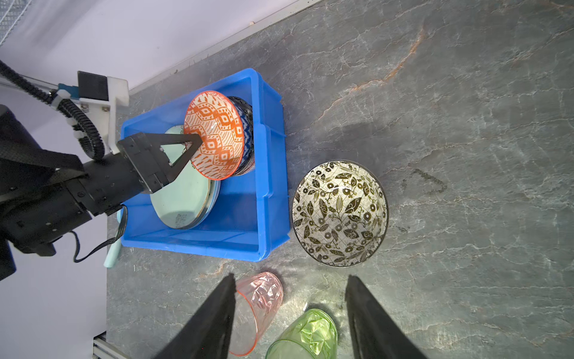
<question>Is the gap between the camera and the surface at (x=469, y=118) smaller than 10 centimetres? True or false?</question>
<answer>false</answer>
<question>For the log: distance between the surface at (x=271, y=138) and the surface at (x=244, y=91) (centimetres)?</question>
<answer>8.1</answer>
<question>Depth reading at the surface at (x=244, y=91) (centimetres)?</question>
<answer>31.2</answer>
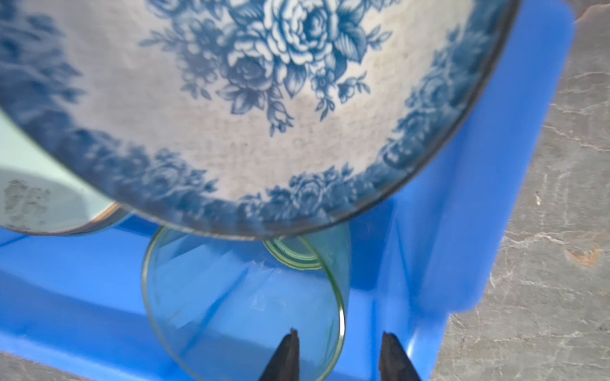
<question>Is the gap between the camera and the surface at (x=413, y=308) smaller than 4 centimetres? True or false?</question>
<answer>false</answer>
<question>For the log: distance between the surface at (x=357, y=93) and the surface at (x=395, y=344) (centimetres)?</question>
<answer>7.5</answer>
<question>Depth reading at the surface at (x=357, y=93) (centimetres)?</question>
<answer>9.3</answer>
